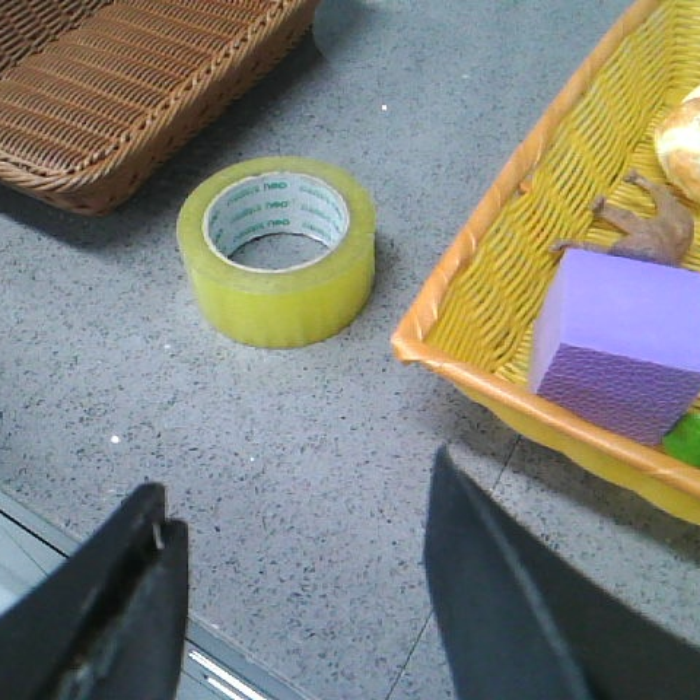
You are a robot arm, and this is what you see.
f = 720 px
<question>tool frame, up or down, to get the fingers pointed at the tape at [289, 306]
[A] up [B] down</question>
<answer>B</answer>
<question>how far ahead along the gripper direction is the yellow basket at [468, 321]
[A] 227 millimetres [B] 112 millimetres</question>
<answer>A</answer>
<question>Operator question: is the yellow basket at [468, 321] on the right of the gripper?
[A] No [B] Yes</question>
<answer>B</answer>
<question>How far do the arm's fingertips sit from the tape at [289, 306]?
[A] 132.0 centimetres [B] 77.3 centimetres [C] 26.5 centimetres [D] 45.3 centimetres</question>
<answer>C</answer>
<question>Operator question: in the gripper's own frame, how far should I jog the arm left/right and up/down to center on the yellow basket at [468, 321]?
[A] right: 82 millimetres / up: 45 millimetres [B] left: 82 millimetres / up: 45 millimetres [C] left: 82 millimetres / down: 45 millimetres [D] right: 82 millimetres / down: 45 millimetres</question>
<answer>D</answer>
